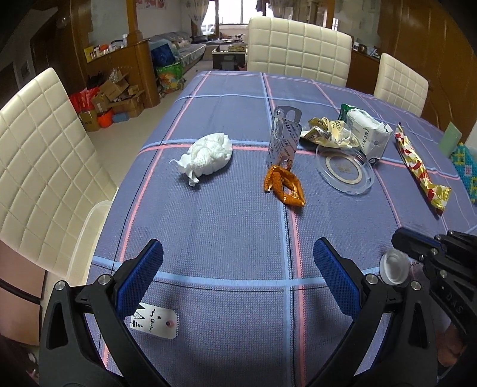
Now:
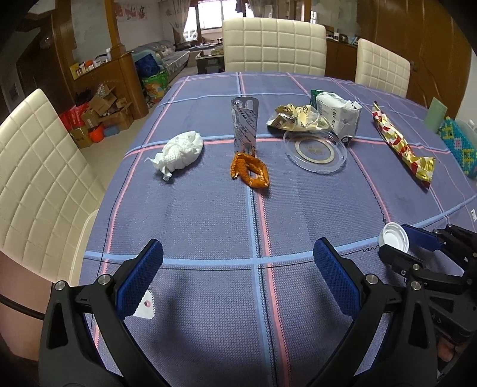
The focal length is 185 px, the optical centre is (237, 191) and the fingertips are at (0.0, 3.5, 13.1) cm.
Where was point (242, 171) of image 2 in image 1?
[278, 186]
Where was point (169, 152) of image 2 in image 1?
[198, 156]
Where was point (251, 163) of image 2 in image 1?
[286, 178]
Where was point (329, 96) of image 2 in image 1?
[361, 114]
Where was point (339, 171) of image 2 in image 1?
[366, 193]
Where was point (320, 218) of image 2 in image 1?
[348, 241]
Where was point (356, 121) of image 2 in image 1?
[385, 143]
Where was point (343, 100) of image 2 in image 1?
[374, 121]
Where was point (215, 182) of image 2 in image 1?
[246, 194]
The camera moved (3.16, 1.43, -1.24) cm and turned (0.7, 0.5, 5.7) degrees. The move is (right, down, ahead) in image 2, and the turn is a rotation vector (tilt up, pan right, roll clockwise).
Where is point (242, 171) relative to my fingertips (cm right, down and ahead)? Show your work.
In image 1: (278, 186)
Lens distortion: small
Corrected for the turn = (278, 186) rotated by (-0.7, -0.5, -5.7) degrees = (276, 184)
Disparity in x = 276 - 242 = 34 px
Pixels from centre = 276 - 237 = 39 px
Depth = (focal length * move right - pixels from centre * move ahead) / disparity = (185 * 3.16 - 39 * (-1.24)) / 34 = (584.6 - (-48.36)) / 34 = 632.96 / 34 = 18.6 cm
Right of the camera = (x - centre x) * depth / focal length = (242 - 237) * 18.6 / 185 = 0.5 cm
Down from the camera = (y - centre y) * depth / focal length = (171 - 191) * 18.6 / 185 = -2.0 cm
Offset = (right, down, depth) - fingertips = (0.5, -2.0, 18.6) - (0.0, 3.5, 13.1) = (0.5, -5.5, 5.5) cm
Would closing now pinch that exact spot? no
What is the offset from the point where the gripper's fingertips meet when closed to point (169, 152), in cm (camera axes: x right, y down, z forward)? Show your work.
In image 1: (198, 156)
Lens distortion: too large to triangulate
Depth by eye: about 19.1 cm
Right of the camera: about -7.5 cm
Down from the camera: about -4.3 cm
Offset = (right, down, depth) - fingertips = (-7.5, -4.3, 19.1) - (0.0, 3.5, 13.1) = (-7.5, -7.8, 6.0) cm
Would closing now pinch that exact spot? no
